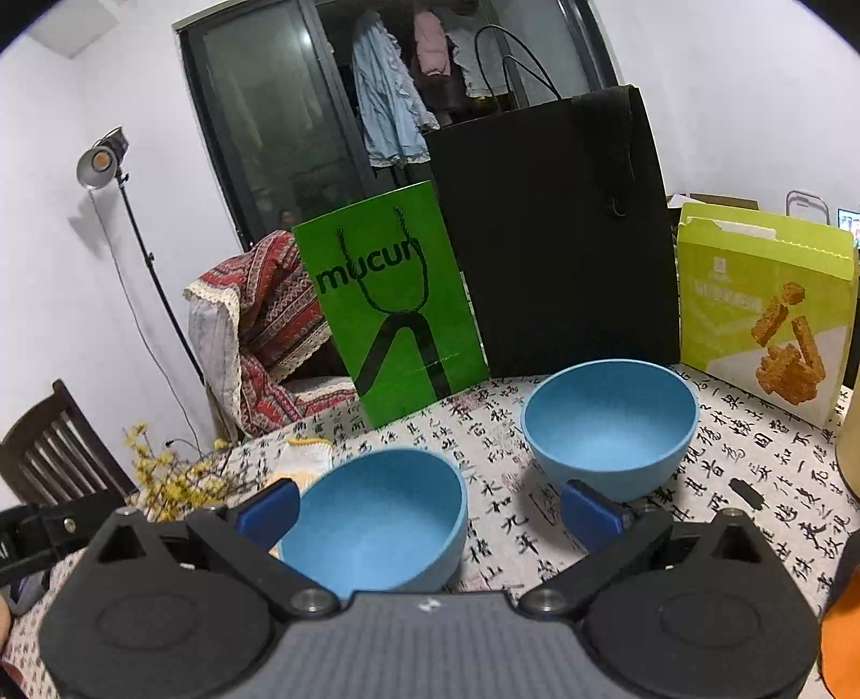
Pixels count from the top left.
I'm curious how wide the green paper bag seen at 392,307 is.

17.1 centimetres

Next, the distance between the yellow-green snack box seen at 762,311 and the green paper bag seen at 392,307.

41.3 centimetres

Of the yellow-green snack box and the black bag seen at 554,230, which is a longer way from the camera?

the black bag

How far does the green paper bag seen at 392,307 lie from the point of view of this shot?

46.5 centimetres

